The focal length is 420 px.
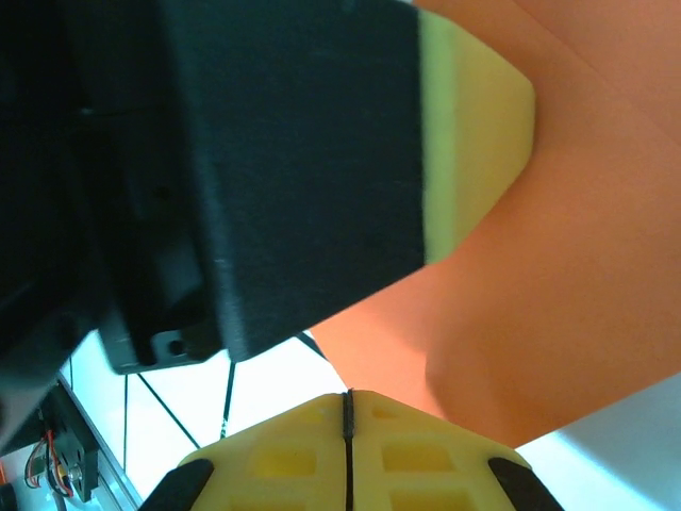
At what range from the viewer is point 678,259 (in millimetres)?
74

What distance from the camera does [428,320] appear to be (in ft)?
0.36

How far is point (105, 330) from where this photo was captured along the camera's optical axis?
6.6 cm

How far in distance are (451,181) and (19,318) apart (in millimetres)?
58

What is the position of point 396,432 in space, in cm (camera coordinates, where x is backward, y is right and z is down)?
(-7.1, 1.0, 2.9)

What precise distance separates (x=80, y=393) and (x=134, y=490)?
9.8 cm

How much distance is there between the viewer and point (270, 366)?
0.16 m

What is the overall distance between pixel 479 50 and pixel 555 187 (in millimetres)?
38

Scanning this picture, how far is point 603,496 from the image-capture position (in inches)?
3.52

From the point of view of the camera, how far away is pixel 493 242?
0.10 metres

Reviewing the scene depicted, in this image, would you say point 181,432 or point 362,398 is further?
point 181,432

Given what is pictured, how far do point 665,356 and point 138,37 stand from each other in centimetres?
10.0

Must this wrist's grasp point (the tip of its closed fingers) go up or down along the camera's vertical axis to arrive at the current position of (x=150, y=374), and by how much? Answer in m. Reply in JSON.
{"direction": "down", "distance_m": 0.030}

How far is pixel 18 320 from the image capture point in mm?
48

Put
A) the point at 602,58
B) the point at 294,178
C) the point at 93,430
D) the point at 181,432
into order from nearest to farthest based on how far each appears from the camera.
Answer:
the point at 294,178
the point at 602,58
the point at 181,432
the point at 93,430

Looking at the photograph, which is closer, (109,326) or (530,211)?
(109,326)

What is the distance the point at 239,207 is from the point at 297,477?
39 millimetres

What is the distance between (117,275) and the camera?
0.208ft

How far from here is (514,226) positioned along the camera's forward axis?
9.2cm

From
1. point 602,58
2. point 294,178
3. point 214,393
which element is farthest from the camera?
point 214,393

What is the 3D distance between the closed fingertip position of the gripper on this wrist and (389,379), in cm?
3.2

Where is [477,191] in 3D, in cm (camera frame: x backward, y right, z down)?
(-6.8, 2.2, -1.1)

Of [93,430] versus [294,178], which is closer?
[294,178]

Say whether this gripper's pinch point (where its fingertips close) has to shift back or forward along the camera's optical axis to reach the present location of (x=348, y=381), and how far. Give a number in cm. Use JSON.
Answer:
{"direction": "forward", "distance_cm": 4.0}

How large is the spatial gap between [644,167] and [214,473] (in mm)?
88

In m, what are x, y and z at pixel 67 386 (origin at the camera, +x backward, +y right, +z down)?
(-0.363, -0.238, 0.111)

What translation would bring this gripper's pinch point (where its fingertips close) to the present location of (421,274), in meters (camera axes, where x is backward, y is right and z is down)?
(-0.016, 0.019, -0.031)
